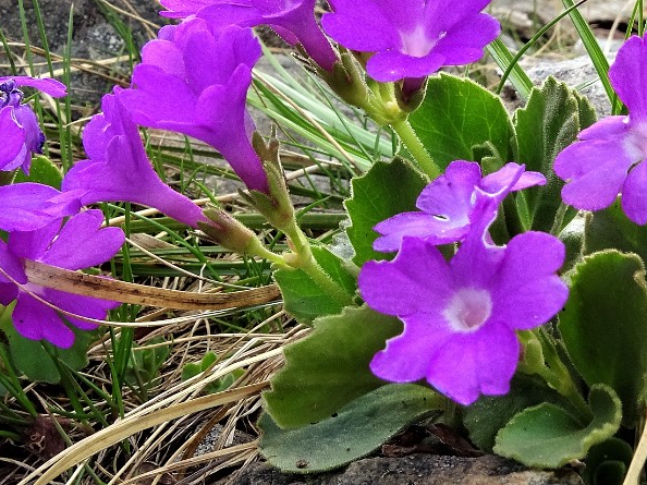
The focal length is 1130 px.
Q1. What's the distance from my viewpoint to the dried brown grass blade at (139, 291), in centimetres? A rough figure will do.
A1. approximately 16 cm

